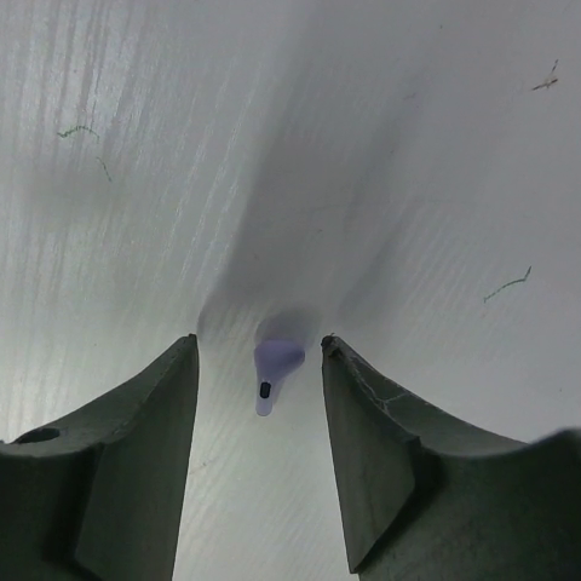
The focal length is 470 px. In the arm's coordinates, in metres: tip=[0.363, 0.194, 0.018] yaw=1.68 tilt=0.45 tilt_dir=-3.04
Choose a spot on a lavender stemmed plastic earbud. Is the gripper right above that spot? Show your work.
Lavender stemmed plastic earbud: pixel (279, 357)
Going straight down, the gripper lands at: (260, 333)
Offset right in the picture ≈ 0.006 m
Offset up in the picture ≈ -0.004 m
Picture right, in the arm's axes = (cos(yaw), sin(yaw)) = (cos(1.68), sin(1.68)) = (-0.109, 0.994)
Picture up, in the arm's axes = (-sin(yaw), cos(yaw)) = (-0.994, -0.109)
Move = offset right × picture right + offset up × picture up = 0.006 × (-0.109, 0.994) + (-0.004) × (-0.994, -0.109) = (0.003, 0.006) m
New position = tip + move = (0.363, 0.194) + (0.003, 0.006) = (0.366, 0.200) m
Distance to move = √(0.003² + 0.006²) = 0.007 m
Lined up (within 0.02 m)? 0.007 < 0.02, so yes
